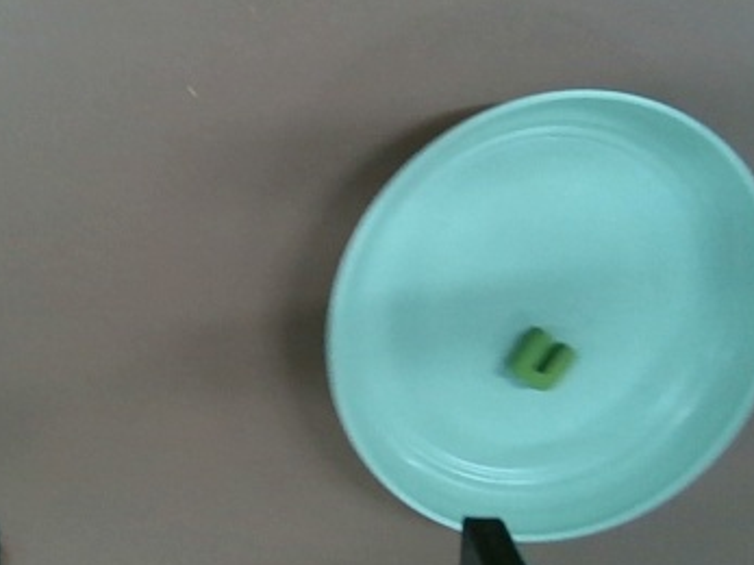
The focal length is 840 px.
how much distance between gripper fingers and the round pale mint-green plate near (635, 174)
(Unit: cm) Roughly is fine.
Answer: 26
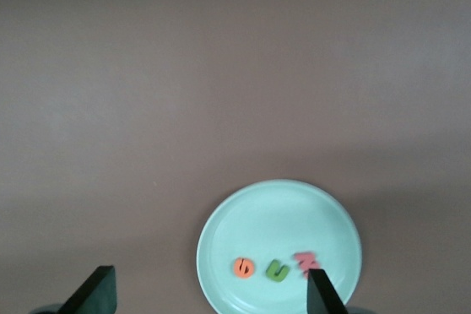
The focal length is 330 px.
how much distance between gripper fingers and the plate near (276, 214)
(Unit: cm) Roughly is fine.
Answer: 25
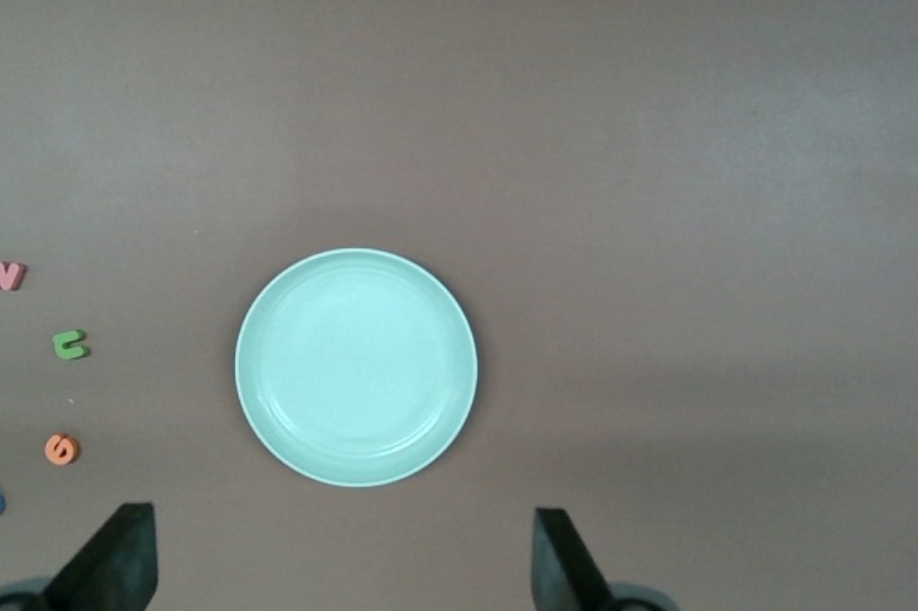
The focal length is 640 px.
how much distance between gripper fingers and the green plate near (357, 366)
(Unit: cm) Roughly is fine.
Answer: 38
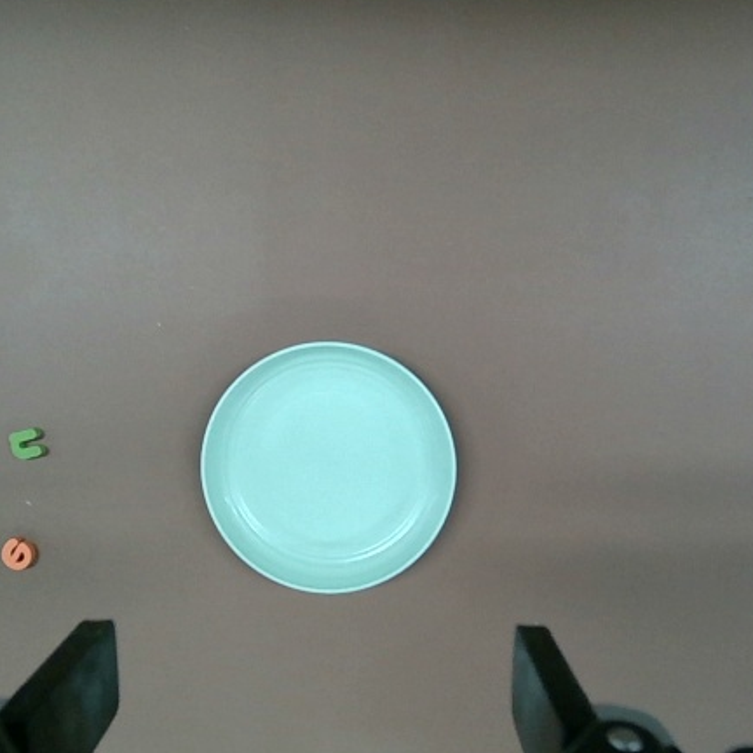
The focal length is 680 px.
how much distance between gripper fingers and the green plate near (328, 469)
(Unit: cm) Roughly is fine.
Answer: 38
